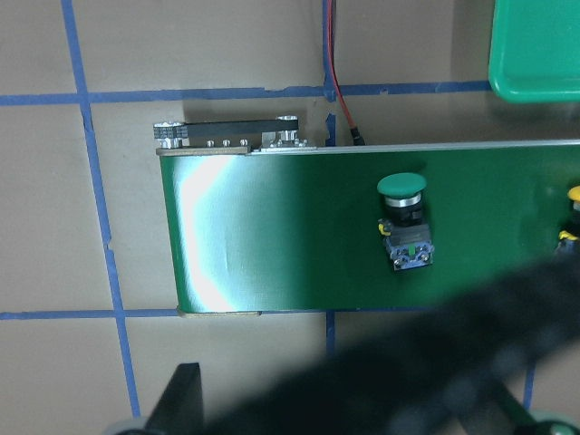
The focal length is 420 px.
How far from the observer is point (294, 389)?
146 mm

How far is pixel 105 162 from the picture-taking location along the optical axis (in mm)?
429

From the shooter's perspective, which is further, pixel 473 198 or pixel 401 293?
pixel 401 293

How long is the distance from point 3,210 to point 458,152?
1.504ft

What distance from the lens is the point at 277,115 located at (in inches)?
16.33

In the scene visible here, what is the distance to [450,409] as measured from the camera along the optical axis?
0.14 m

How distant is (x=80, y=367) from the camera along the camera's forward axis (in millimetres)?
506

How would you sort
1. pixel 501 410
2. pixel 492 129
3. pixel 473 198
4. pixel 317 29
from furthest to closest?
pixel 492 129 → pixel 317 29 → pixel 473 198 → pixel 501 410

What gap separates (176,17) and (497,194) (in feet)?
1.09

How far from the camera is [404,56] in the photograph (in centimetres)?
39.9

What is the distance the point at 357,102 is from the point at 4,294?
44.3 centimetres

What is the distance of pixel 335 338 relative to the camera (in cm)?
49.2

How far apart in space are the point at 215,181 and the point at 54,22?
21.7 centimetres

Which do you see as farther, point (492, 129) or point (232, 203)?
point (492, 129)

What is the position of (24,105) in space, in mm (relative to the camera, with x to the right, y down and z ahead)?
(-264, -112, 412)

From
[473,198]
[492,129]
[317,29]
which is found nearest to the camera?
[473,198]

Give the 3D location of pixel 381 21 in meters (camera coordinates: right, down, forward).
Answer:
(0.082, -0.184, 0.390)

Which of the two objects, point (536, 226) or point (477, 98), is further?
point (477, 98)

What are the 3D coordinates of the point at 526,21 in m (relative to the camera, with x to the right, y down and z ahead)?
(0.218, -0.184, 0.389)

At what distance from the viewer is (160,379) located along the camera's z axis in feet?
1.68

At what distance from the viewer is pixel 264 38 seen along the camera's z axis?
394 millimetres

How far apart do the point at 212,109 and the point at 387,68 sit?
173mm

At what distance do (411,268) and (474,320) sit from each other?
186 millimetres
